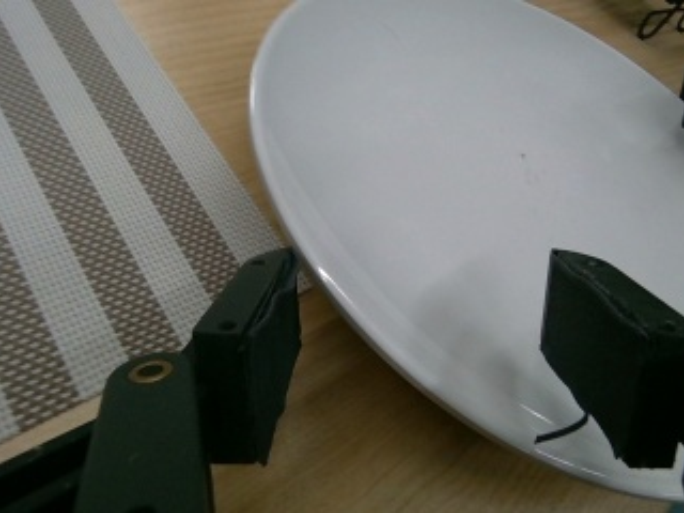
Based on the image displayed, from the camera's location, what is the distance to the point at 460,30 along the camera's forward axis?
188mm

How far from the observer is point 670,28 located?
0.325 metres

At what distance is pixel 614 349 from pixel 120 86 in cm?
16.0

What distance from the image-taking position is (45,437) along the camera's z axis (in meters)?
0.099

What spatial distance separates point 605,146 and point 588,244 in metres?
0.056

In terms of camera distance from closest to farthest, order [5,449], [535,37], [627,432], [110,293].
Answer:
[627,432]
[5,449]
[110,293]
[535,37]

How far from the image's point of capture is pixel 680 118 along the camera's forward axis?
0.637 feet

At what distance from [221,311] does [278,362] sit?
0.014 meters

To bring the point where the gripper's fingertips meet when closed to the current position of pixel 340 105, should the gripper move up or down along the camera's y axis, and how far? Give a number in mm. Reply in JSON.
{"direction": "up", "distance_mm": 56}

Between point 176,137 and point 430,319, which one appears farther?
point 176,137

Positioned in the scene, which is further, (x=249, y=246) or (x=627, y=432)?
(x=249, y=246)

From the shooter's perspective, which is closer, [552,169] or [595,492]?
[595,492]

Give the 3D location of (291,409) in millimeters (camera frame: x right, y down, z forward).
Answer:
(-12, 37, 114)

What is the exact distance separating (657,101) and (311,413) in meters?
0.202

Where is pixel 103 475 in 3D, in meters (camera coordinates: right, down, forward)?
(-0.024, 0.023, 0.050)

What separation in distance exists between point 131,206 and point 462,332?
96 millimetres

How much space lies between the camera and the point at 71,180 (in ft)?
0.437

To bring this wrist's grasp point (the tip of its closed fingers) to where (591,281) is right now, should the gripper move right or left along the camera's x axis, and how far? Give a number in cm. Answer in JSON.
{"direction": "right", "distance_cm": 2.4}

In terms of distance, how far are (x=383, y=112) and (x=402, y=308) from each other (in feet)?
0.255

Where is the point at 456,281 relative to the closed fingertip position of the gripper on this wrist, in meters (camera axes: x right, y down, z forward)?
(0.012, -0.001, 0.011)

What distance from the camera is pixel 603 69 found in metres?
0.200

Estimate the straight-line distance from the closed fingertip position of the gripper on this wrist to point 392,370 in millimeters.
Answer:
28

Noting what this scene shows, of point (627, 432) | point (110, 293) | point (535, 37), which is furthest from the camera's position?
point (535, 37)

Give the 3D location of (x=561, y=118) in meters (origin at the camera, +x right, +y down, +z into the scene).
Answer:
(0.093, -0.058, 0.188)

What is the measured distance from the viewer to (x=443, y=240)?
134 mm

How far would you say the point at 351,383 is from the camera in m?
0.121

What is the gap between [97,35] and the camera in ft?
0.548
